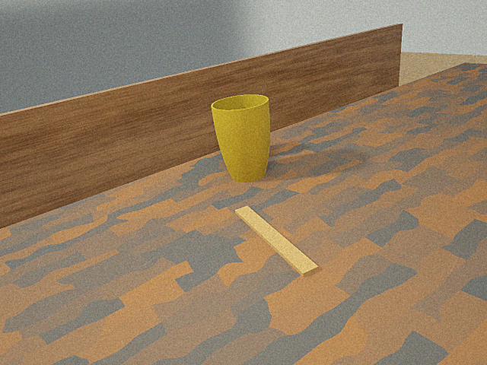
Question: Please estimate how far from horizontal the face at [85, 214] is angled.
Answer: 0°

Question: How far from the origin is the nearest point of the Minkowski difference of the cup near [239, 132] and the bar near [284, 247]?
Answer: 7.5 cm

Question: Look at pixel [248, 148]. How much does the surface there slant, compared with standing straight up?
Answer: 6°

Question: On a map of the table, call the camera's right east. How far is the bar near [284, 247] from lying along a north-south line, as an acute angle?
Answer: 24°

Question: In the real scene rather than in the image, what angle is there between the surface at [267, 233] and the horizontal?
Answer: 1°

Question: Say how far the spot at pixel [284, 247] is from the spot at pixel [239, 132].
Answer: 18.7 cm

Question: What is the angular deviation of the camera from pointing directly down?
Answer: 64°

